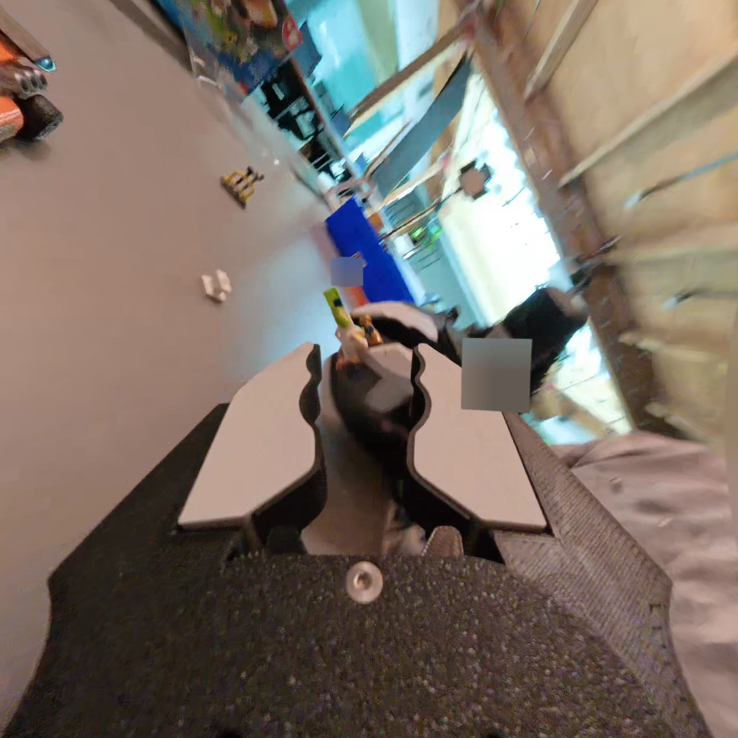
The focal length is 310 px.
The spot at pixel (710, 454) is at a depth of 31.3 cm.
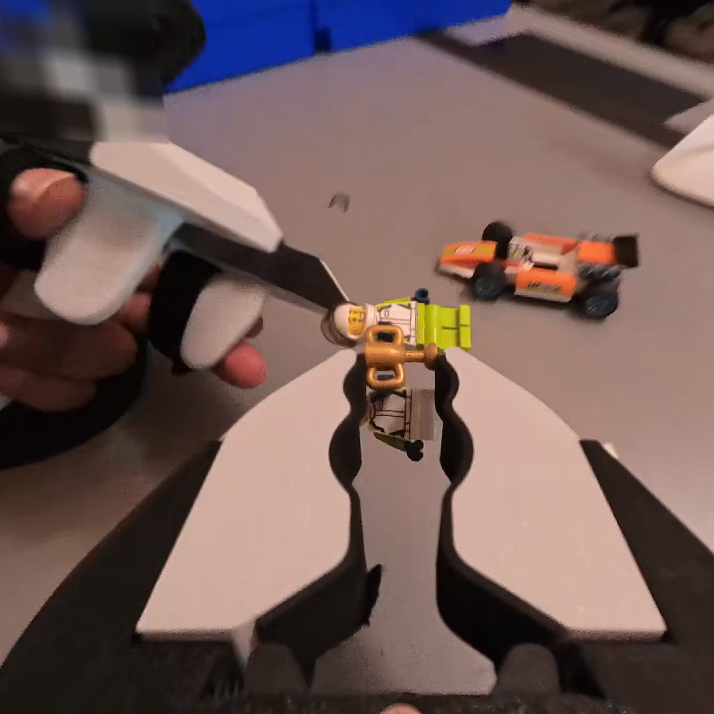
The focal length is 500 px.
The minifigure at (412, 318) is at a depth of 15.1 cm.
